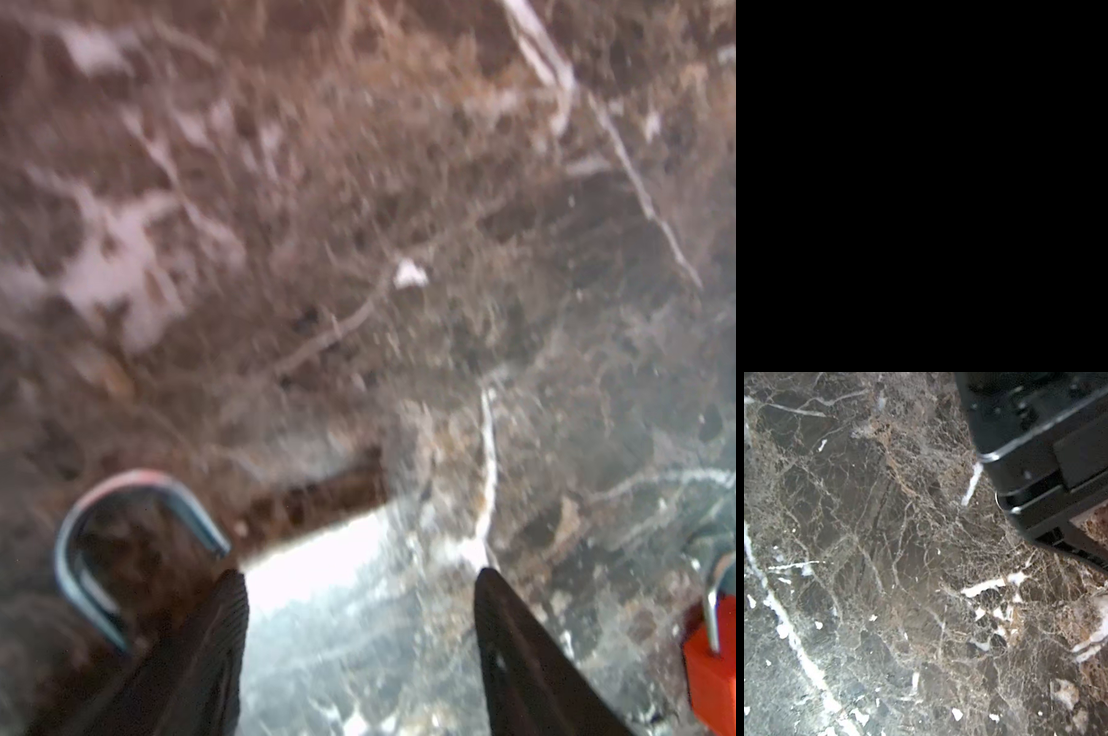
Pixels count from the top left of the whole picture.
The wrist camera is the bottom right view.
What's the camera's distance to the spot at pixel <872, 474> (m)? ~0.248 m.
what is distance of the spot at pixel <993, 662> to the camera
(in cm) ~18.2 cm.
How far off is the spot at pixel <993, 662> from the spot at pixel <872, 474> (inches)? ~5.6 in.
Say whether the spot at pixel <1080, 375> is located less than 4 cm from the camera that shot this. No.
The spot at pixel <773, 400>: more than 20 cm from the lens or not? Yes.
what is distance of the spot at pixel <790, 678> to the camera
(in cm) ~21.4 cm.
